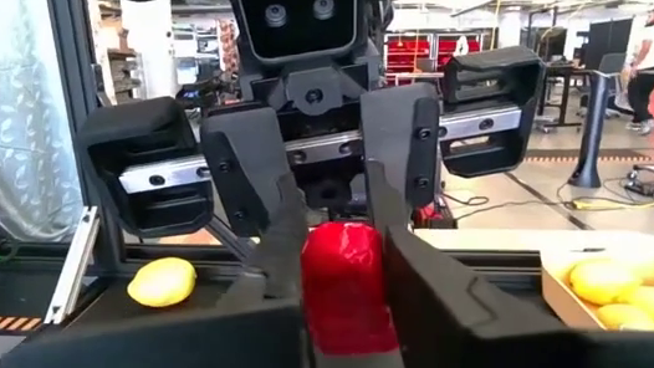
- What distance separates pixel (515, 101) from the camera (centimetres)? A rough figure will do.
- 17 cm
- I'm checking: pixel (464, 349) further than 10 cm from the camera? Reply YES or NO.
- NO
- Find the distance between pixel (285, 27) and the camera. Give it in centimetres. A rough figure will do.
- 15 cm
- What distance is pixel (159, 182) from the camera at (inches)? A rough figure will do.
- 7 in
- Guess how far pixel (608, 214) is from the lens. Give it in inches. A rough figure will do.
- 116 in
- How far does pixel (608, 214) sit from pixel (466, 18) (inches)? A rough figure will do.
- 98 in
